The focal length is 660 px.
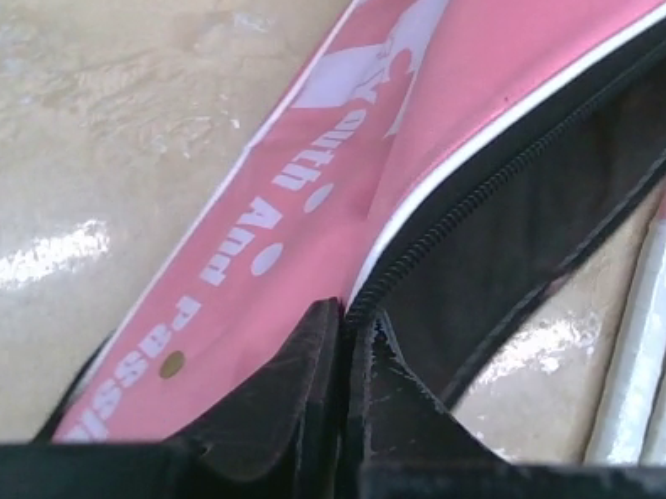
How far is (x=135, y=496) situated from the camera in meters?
0.03

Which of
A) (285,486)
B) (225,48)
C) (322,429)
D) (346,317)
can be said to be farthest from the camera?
(225,48)

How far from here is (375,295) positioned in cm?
13.4

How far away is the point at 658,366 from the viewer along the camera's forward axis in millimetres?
358

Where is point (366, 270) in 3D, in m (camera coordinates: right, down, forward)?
(0.007, 0.004, 0.136)

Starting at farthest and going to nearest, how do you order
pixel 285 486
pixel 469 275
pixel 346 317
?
pixel 469 275
pixel 346 317
pixel 285 486

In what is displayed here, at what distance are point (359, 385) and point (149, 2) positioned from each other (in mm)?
312

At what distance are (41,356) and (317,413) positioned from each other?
11.30 inches

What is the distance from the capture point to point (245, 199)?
330 millimetres

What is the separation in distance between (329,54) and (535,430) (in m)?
0.24

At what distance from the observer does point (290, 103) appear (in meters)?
0.35

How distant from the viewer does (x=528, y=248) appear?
1.117 ft

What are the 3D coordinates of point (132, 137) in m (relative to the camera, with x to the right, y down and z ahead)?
(-0.103, -0.058, 0.346)

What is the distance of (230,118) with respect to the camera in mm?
353

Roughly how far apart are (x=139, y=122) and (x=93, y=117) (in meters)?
0.02

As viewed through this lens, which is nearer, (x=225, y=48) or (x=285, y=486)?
(x=285, y=486)

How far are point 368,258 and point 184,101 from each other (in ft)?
0.80

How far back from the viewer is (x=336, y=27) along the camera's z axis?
35.9 cm

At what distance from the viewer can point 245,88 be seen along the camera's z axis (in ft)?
1.16

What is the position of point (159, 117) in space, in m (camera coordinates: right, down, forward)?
(-0.091, -0.070, 0.348)

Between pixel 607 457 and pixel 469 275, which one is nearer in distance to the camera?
pixel 469 275

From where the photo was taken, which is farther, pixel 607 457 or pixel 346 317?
pixel 607 457

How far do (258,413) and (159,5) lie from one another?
0.32 metres
